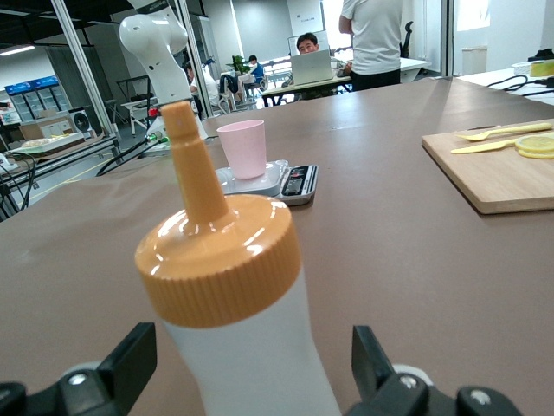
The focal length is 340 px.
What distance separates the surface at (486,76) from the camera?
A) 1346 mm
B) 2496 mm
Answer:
A) 1346 mm
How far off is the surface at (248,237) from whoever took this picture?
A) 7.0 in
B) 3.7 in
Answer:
B) 3.7 in
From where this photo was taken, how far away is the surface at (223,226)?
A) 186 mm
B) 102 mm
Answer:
B) 102 mm
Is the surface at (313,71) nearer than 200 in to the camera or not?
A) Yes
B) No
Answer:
A) Yes
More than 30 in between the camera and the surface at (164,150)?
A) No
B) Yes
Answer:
B) Yes
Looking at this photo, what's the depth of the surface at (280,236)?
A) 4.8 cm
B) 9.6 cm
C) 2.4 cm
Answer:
B) 9.6 cm
